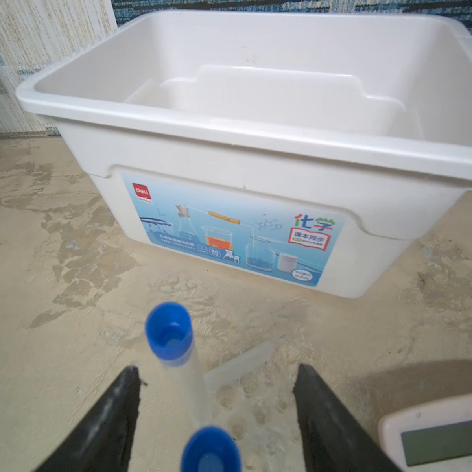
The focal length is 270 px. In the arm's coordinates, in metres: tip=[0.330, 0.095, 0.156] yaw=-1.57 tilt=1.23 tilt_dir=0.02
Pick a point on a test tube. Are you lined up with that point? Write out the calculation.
Test tube: pixel (168, 328)
Going straight down, the gripper lands at: (228, 445)
Offset right in the picture ≈ -0.014 m
Offset up in the picture ≈ 0.011 m
Picture right, in the arm's axes = (cos(yaw), sin(yaw)) = (cos(-1.57), sin(-1.57)) = (0.001, -1.000)
Picture up, in the arm's axes = (-sin(yaw), cos(yaw)) = (1.000, 0.001)
Move = offset right × picture right + offset up × picture up = -0.014 × (0.001, -1.000) + 0.011 × (1.000, 0.001) = (0.011, 0.014) m
Target = tip + move = (0.330, 0.095) + (0.011, 0.014) = (0.341, 0.109) m
Distance to move = √(0.011² + 0.014²) = 0.018 m
Lined up (within 0.02 m)? 0.018 < 0.02, so yes
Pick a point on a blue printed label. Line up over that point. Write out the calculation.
Blue printed label: pixel (273, 238)
Going straight down, the gripper lands at: (228, 445)
Offset right in the picture ≈ 0.045 m
Offset up in the picture ≈ 0.120 m
Picture right, in the arm's axes = (cos(yaw), sin(yaw)) = (cos(-1.57), sin(-1.57)) = (0.001, -1.000)
Picture up, in the arm's axes = (-sin(yaw), cos(yaw)) = (1.000, 0.001)
Move = offset right × picture right + offset up × picture up = 0.045 × (0.001, -1.000) + 0.120 × (1.000, 0.001) = (0.120, -0.045) m
Target = tip + move = (0.330, 0.095) + (0.120, -0.045) = (0.450, 0.050) m
Distance to move = √(0.120² + (-0.045)²) = 0.128 m
Lined up to begin with (within 0.02 m)? 0.128 ≥ 0.02, so no
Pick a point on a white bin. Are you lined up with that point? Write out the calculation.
White bin: pixel (260, 136)
Going straight down, the gripper lands at: (228, 445)
Offset right in the picture ≈ 0.027 m
Offset up in the picture ≈ 0.105 m
Picture right, in the arm's axes = (cos(yaw), sin(yaw)) = (cos(-1.57), sin(-1.57)) = (0.001, -1.000)
Picture up, in the arm's axes = (-sin(yaw), cos(yaw)) = (1.000, 0.001)
Move = offset right × picture right + offset up × picture up = 0.027 × (0.001, -1.000) + 0.105 × (1.000, 0.001) = (0.105, -0.027) m
Target = tip + move = (0.330, 0.095) + (0.105, -0.027) = (0.435, 0.068) m
Distance to move = √(0.105² + (-0.027)²) = 0.108 m
Lined up (within 0.02 m)? 0.108 ≥ 0.02, so no
